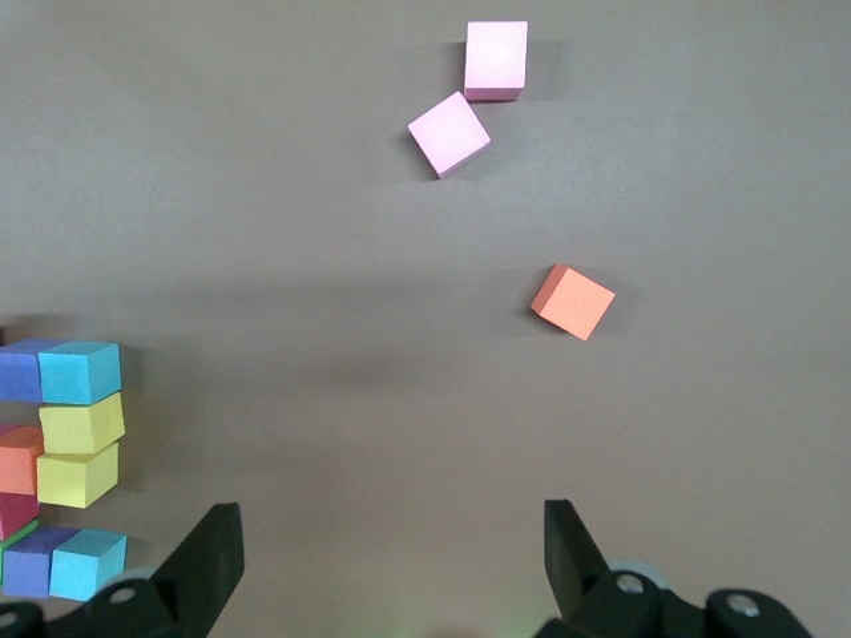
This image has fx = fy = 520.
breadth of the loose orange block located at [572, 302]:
3 in
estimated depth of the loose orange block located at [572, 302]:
21 in
